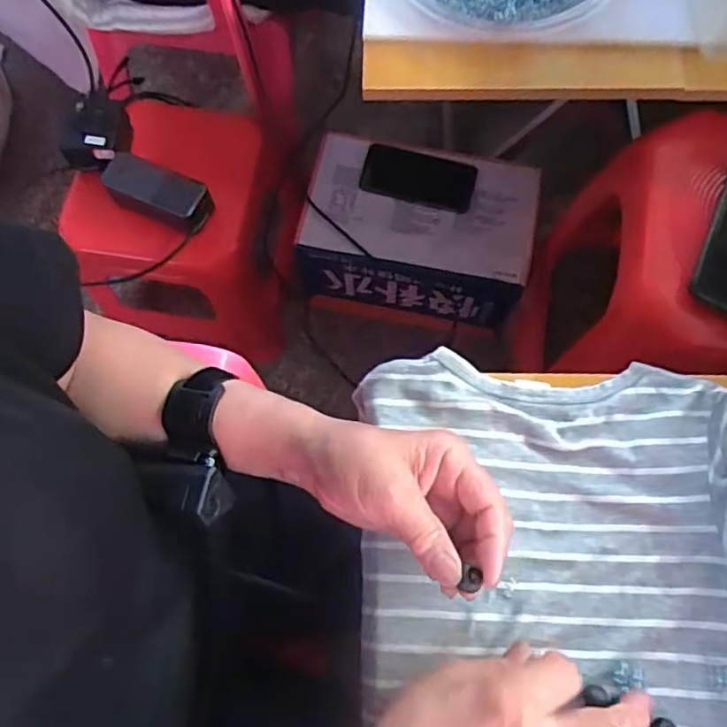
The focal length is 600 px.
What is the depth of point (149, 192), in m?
0.74
